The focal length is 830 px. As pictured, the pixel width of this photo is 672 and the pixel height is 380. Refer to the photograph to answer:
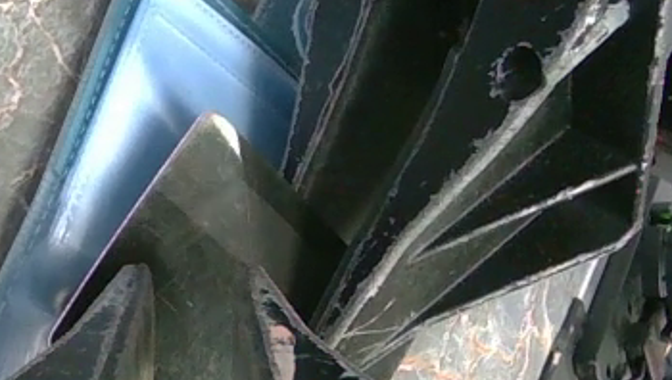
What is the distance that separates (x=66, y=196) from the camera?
15.1 centimetres

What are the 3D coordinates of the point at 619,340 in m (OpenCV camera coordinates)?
(0.121, 0.066, 0.387)

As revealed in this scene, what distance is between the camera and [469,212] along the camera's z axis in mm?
169

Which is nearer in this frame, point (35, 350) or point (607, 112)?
point (35, 350)

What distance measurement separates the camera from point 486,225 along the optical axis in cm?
16.9

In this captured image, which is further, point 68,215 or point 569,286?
point 569,286

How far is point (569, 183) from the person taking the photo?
0.173 m

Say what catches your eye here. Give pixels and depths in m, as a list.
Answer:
- pale card (202,198): 0.154 m
- open teal wallet (141,73): 0.162 m

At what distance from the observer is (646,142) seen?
16.8cm

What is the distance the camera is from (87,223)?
154 millimetres

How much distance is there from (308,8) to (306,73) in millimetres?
43

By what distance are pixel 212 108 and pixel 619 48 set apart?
0.079 m

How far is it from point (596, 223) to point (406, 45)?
0.183 feet

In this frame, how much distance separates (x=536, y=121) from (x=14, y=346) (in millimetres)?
107

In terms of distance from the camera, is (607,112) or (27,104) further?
(607,112)

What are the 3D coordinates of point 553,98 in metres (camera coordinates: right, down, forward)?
(0.041, -0.018, 0.168)

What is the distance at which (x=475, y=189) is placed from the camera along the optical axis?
0.165 meters

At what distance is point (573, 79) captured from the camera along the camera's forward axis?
0.169 m
